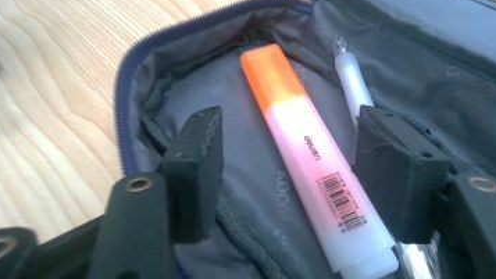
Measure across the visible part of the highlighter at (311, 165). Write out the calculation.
True span ~ 2.4 cm
Endpoints: (290, 176), (340, 151)
Span in the image = sqrt((340 - 290)**2 + (176 - 151)**2) = 56 px
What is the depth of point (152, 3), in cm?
23.7
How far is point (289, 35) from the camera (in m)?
0.189
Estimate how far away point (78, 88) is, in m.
0.191
